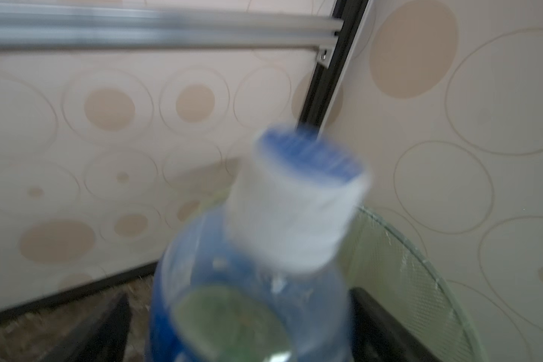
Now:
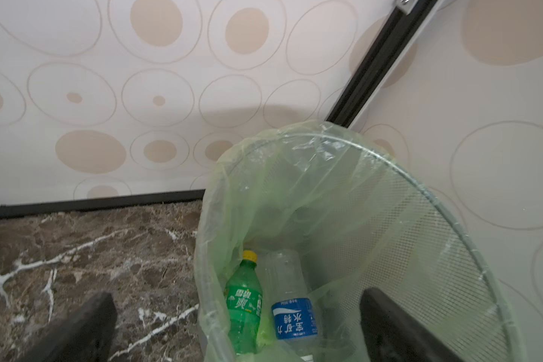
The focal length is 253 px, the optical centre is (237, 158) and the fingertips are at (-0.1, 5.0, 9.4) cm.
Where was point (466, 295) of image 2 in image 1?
[428, 305]
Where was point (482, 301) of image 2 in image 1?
[442, 308]
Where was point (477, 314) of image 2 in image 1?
[441, 323]
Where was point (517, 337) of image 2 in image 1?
[476, 339]
